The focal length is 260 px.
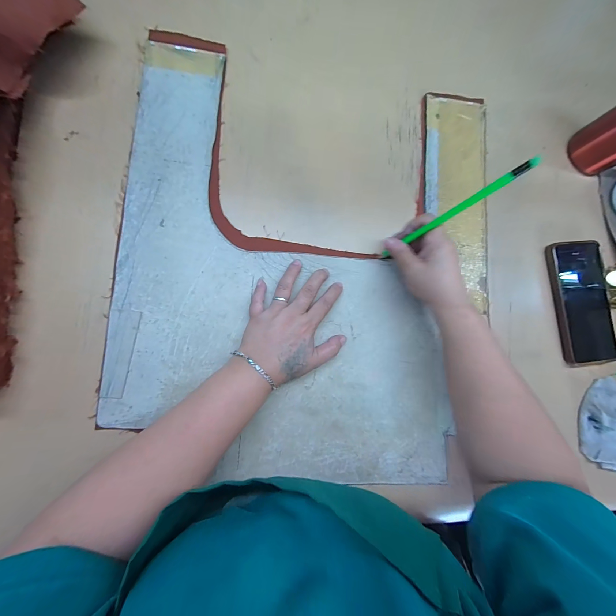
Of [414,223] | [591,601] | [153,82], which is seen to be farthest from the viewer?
[153,82]

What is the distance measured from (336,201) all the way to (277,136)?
112mm

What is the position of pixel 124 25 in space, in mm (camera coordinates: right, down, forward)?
(-226, -348, 325)

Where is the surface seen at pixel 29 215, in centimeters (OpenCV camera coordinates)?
(-31.3, -10.4, 29.6)

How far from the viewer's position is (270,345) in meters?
0.28

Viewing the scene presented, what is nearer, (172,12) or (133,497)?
(133,497)

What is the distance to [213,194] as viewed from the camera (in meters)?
0.32

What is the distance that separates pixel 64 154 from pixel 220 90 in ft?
0.65

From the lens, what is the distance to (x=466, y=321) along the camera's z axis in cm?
26.5

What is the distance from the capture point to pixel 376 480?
313 millimetres

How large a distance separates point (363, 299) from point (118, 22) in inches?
17.98

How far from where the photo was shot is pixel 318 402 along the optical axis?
12.41 inches

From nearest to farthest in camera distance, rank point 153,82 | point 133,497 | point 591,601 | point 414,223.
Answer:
point 591,601, point 133,497, point 414,223, point 153,82

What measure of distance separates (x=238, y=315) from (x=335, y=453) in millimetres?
199

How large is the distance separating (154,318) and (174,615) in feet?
0.80

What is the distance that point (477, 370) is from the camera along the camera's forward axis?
0.853ft

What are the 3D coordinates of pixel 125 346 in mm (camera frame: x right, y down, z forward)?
(-202, 43, 291)

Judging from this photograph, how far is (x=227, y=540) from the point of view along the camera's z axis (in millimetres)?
178

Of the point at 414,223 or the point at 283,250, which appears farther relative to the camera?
the point at 283,250

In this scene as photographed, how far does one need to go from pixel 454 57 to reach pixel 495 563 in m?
0.61

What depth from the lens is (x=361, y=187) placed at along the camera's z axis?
0.35 meters

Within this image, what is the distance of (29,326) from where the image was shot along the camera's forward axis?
286 millimetres

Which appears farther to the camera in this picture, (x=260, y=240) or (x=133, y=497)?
(x=260, y=240)
